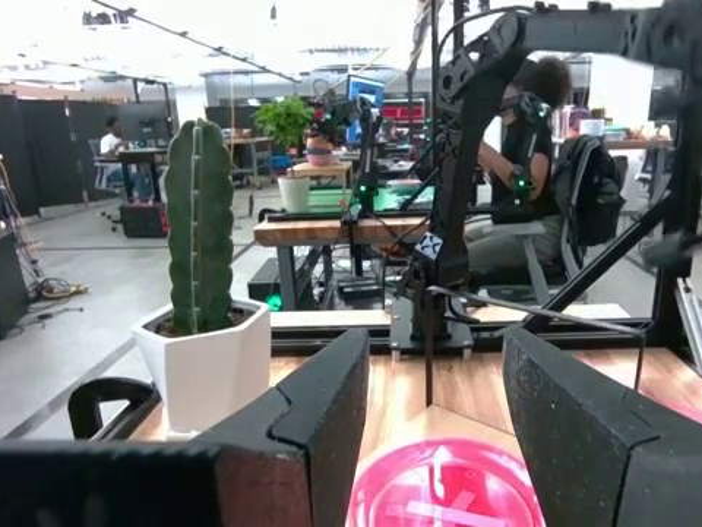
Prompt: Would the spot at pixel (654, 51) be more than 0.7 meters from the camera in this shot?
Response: No

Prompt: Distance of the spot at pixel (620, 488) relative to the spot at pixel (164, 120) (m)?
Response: The distance is about 5.993 meters.

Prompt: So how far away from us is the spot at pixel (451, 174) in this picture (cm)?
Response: Somewhere near 61.9 centimeters.

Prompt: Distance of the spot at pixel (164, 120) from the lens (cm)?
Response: The depth is 544.7 centimeters.

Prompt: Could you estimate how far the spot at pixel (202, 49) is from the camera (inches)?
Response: 201.9 inches, roughly.

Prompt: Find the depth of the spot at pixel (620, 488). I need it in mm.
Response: Somewhere near 57 millimeters.

